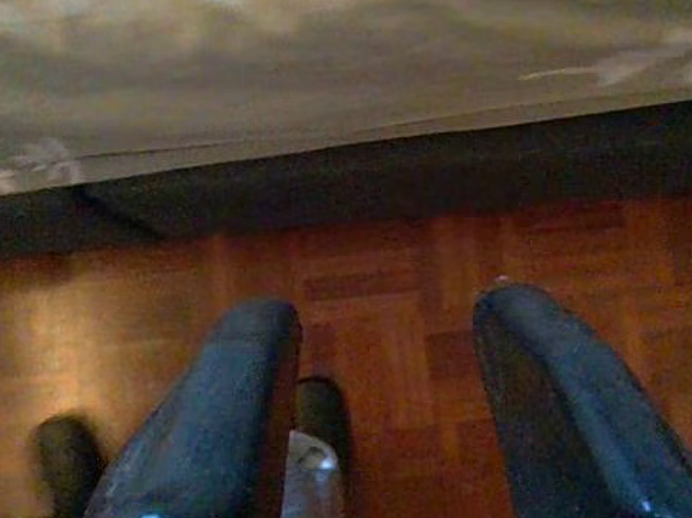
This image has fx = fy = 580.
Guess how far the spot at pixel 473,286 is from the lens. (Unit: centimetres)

66.7 centimetres

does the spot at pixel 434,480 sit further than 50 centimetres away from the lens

Yes

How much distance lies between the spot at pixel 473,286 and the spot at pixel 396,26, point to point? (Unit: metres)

0.429 metres

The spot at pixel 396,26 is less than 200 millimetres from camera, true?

No

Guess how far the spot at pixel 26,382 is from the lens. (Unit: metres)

0.652 metres

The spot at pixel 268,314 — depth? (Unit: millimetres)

86 millimetres

